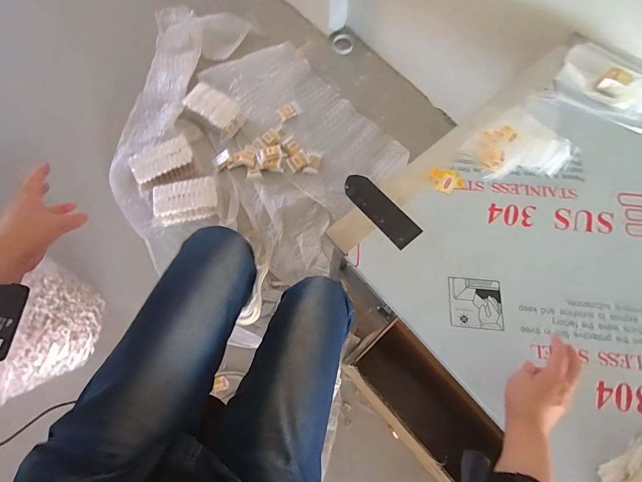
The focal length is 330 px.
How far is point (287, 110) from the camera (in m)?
1.248
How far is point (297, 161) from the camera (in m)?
1.180
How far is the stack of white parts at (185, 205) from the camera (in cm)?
111.6
